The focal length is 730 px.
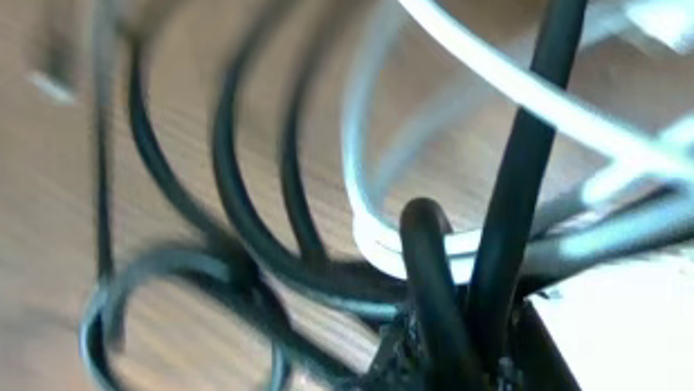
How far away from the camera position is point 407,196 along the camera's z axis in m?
0.217

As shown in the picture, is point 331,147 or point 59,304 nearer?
point 331,147

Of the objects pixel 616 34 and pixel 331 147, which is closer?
pixel 616 34

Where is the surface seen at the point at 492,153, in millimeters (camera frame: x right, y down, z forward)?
(41, -11, 198)

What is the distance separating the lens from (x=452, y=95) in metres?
0.204

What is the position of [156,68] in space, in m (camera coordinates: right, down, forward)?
(-0.071, -0.048, 0.282)

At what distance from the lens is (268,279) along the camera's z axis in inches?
10.22

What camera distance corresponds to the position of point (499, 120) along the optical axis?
0.195 m

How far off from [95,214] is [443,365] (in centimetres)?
25.9

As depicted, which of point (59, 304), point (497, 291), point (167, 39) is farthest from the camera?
point (59, 304)

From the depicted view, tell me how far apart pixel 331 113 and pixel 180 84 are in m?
0.072

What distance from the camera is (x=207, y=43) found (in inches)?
10.35

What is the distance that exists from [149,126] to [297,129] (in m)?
0.075

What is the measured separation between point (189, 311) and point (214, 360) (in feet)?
0.068

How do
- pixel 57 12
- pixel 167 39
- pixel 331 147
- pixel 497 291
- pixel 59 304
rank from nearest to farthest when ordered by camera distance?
pixel 497 291 → pixel 331 147 → pixel 167 39 → pixel 57 12 → pixel 59 304

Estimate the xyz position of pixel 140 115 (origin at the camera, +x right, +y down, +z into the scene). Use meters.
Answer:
(-0.078, -0.031, 0.290)

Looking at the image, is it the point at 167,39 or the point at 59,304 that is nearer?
the point at 167,39

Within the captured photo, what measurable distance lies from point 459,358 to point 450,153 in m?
0.128

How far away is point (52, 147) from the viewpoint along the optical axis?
1.083ft

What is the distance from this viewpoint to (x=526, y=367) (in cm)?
8.0

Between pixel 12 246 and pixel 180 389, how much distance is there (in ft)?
0.399

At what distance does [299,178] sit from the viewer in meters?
0.244

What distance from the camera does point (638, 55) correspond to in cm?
16.9
